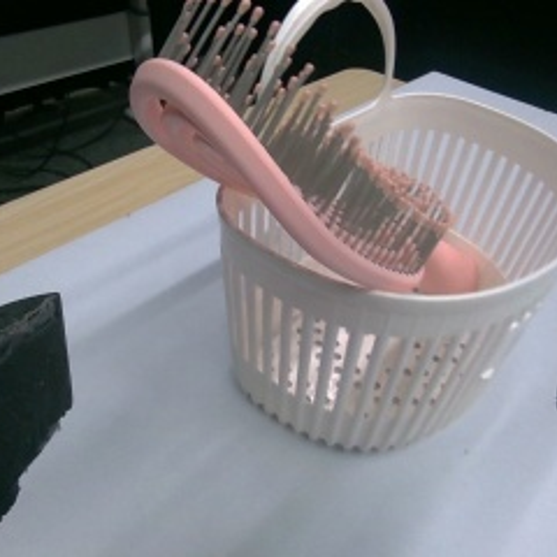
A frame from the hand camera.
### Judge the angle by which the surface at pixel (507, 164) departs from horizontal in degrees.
85

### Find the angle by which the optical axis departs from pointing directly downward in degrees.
47

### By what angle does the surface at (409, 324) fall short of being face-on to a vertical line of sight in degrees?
87

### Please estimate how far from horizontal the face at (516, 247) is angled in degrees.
82

